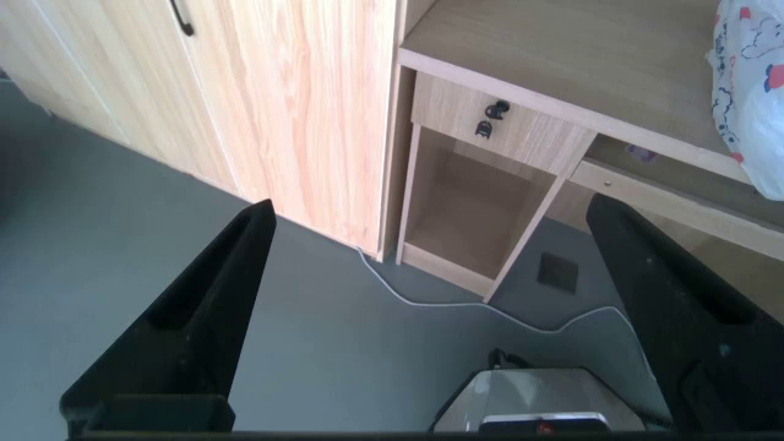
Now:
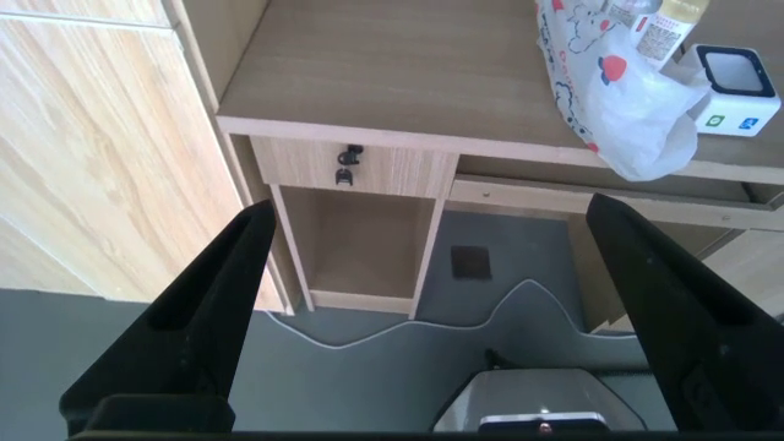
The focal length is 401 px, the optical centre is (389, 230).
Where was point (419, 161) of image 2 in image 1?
[556, 131]
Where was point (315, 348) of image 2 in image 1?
[391, 296]
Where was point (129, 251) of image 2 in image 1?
[278, 156]
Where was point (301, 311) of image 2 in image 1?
[389, 262]
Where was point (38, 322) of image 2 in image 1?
[185, 201]
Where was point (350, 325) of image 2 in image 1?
[428, 288]
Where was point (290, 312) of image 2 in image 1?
[380, 259]
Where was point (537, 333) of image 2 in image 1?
[606, 359]
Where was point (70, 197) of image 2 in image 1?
[257, 95]
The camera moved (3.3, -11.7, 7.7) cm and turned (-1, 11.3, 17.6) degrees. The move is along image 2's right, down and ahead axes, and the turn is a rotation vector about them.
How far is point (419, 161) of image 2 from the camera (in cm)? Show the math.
In image 1: (556, 131)
Lens distortion: small
With the camera's turn undone = (556, 131) rotated by (1, -11.3, -17.6) degrees = (435, 97)
Shift in y = 97 - 161 = -64 px
Pixels from centre = 97 - 230 = -133 px
Depth = (focal length * move down - pixels from centre * move ahead) / shift = (401 * (-11.7) - (-133) * 7.7) / (-64) = (-4691.7 - (-1024.1)) / (-64) = -3667.6 / (-64) = 57.3 cm
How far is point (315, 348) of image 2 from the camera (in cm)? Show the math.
In image 1: (391, 296)
Lens distortion: small
With the camera's turn undone = (391, 296) rotated by (1, -11.3, -17.6) degrees = (332, 298)
Shift in y = 298 - 348 = -50 px
Pixels from centre = 298 - 230 = 68 px
Depth = (focal length * move down - pixels from centre * move ahead) / shift = (401 * (-11.7) - 68 * 7.7) / (-50) = (-4691.7 - 523.6) / (-50) = -5215.3 / (-50) = 104.3 cm
